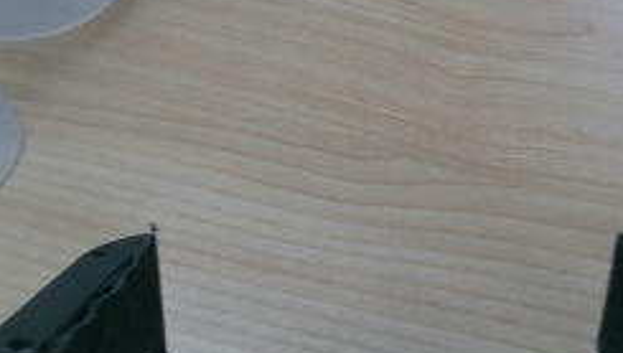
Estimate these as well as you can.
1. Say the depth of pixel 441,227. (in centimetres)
16.7 centimetres
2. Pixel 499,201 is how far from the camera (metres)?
0.172 metres
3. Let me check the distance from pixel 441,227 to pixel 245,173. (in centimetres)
6.5 centimetres
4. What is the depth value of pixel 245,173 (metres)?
0.182 metres
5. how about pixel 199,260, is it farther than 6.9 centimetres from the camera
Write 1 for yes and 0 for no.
1
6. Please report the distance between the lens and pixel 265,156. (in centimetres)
18.6 centimetres
